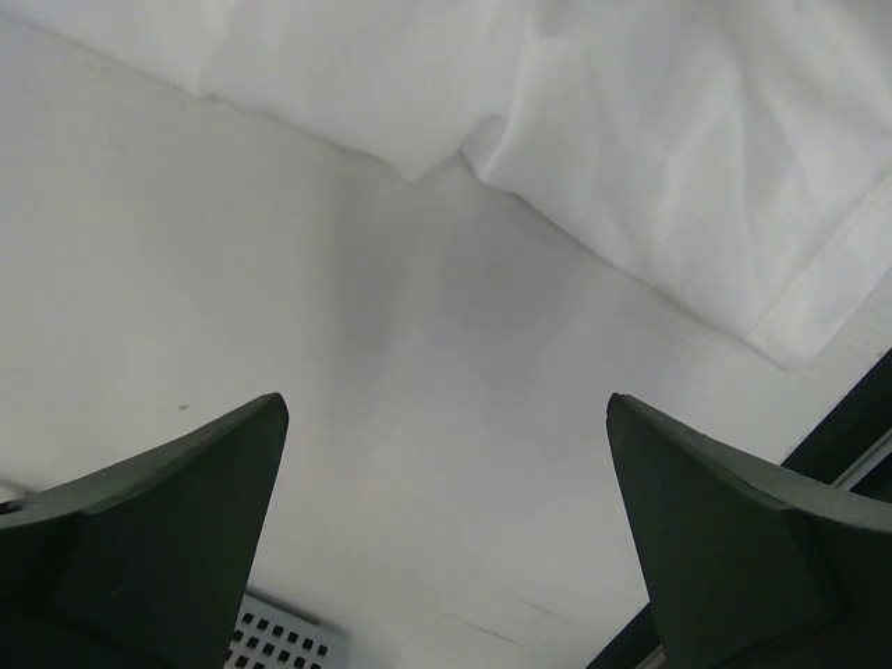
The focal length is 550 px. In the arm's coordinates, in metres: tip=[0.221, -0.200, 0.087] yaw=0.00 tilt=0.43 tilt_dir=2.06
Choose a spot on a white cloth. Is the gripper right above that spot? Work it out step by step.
White cloth: at (704, 140)
Where the gripper would land: (488, 289)
Offset right in the picture ≈ 0.068 m
Offset up in the picture ≈ 0.059 m
Picture right, in the arm's axes = (cos(yaw), sin(yaw)) = (cos(0.00), sin(0.00)) = (1.000, 0.000)
Picture up, in the arm's axes = (-sin(yaw), cos(yaw)) = (0.000, 1.000)
Move = offset right × picture right + offset up × picture up = 0.068 × (1.000, 0.000) + 0.059 × (0.000, 1.000) = (0.068, 0.059) m
Goal = tip + move = (0.221, -0.200) + (0.068, 0.059) = (0.289, -0.141) m
Distance to move = √(0.068² + 0.059²) = 0.090 m
Lined up (within 0.02 m)? 0.090 ≥ 0.02, so no
